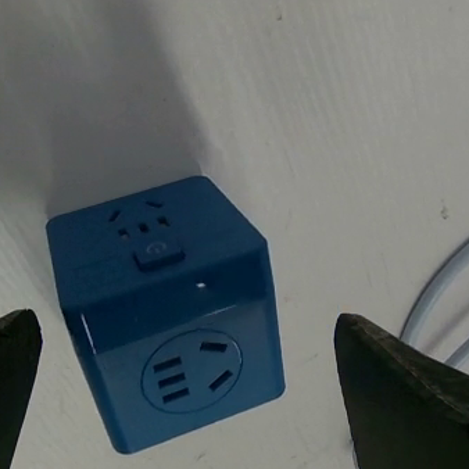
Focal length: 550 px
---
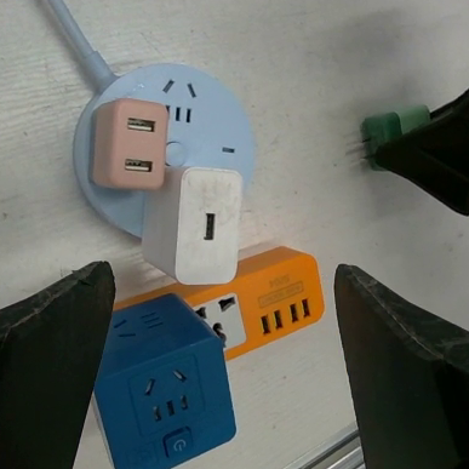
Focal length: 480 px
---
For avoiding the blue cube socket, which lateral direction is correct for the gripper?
right

